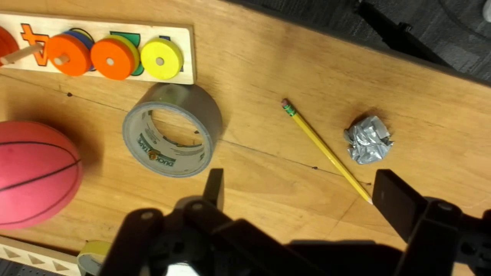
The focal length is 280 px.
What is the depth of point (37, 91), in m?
0.317
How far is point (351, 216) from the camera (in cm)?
37.3
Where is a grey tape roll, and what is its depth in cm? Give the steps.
Location: (172, 130)
Edges: (144, 165), (208, 94)
Apparent size = √((208 - 144)² + (165 - 94)²) = 96 px
True size ≈ 10.1 cm
Depth = focal length · true size / apparent size = 280 · 10.1 / 96 = 29.5 cm
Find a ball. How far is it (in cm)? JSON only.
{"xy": [36, 174], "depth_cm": 27.0}
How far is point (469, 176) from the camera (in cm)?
31.1
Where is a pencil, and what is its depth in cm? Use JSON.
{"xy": [326, 149], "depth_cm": 30.6}
